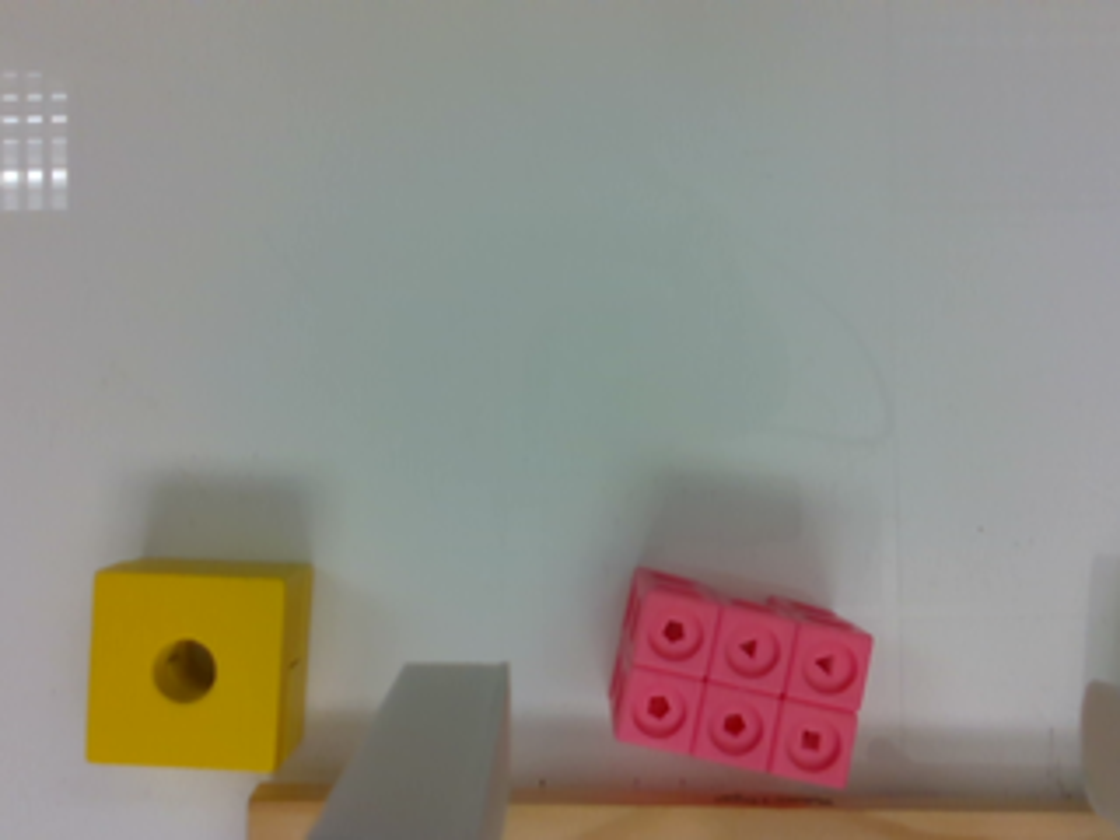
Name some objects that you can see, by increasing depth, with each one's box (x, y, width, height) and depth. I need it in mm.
- pink connecting cube block: [788, 612, 87, 98]; 272 mm
- pink connecting cube block: [707, 598, 91, 98]; 272 mm
- pink connecting cube block: [623, 567, 98, 112]; 273 mm
- pink connecting cube block: [693, 686, 87, 88]; 274 mm
- pink connecting cube block: [770, 700, 88, 88]; 275 mm
- pink connecting cube block: [612, 662, 92, 90]; 276 mm
- yellow cube with hole: [88, 560, 224, 214]; 299 mm

